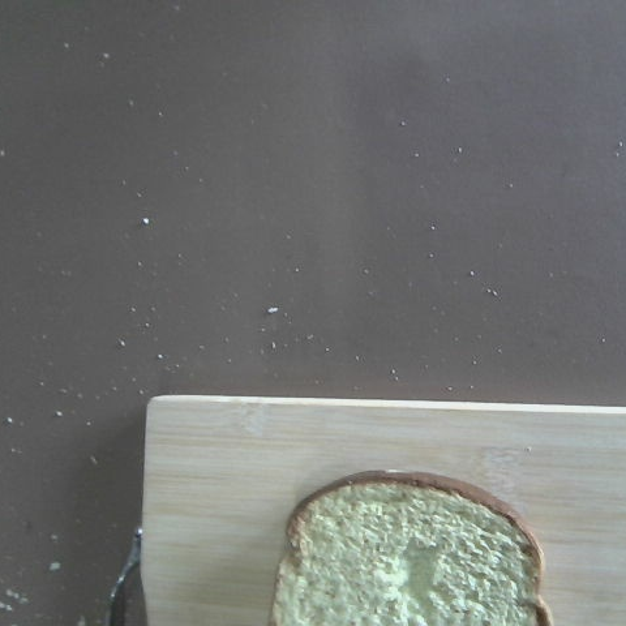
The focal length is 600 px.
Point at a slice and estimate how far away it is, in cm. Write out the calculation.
Location: (397, 548)
Edge pixels: (291, 549), (539, 549)
Span in the image = 539 - 291 = 248 px
True span ≈ 9.8 cm
Distance = focal length · true span / span in the image = 600 · 9.8 / 248 = 23.7 cm
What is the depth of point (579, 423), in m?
0.25
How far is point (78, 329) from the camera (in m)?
0.31
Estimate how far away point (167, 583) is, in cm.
27.1
